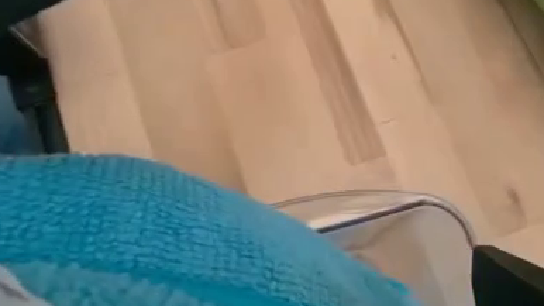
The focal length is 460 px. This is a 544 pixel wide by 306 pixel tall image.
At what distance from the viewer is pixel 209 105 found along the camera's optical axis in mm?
298

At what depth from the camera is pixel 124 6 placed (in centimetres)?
31.3

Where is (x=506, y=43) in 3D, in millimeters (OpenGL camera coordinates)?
(174, 81, -327)

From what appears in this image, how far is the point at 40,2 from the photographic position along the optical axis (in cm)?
8.7

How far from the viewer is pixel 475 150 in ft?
0.99

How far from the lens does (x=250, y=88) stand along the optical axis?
0.994 ft

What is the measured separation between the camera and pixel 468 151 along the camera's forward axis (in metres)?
0.30

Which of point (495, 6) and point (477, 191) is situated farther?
point (495, 6)

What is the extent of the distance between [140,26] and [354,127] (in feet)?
0.51

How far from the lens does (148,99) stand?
296mm

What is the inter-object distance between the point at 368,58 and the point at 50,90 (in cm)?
20.5

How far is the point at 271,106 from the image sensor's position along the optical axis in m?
0.30

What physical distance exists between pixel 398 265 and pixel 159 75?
7.59 inches

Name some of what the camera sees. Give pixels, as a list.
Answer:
- blue towel (169, 291)

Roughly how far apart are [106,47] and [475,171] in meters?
0.26

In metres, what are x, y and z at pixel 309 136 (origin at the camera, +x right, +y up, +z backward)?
(0.025, 0.011, -0.296)

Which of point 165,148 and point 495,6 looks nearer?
point 165,148
